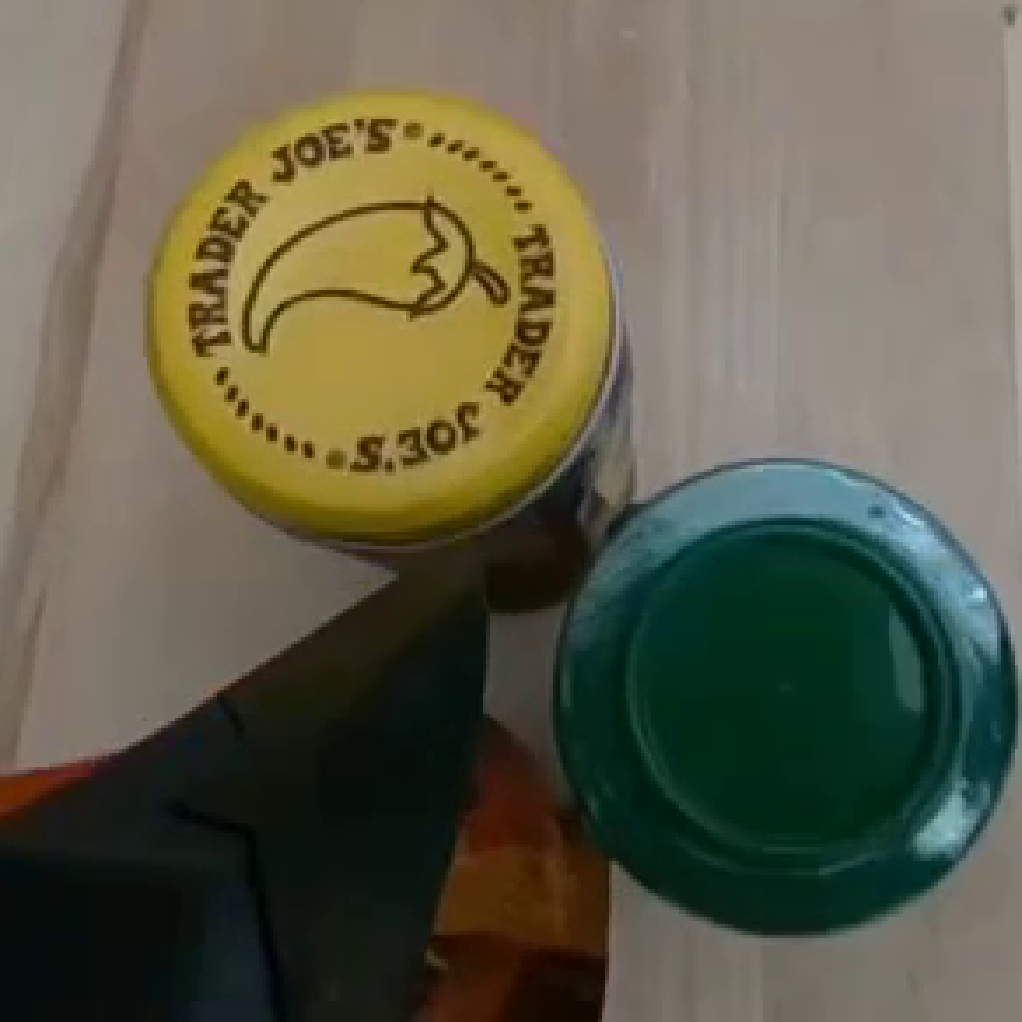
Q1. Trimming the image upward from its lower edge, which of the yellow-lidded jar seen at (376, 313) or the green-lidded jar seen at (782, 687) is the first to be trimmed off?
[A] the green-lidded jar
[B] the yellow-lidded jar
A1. A

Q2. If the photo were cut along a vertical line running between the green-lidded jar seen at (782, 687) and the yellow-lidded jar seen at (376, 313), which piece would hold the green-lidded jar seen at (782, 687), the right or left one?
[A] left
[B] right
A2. B

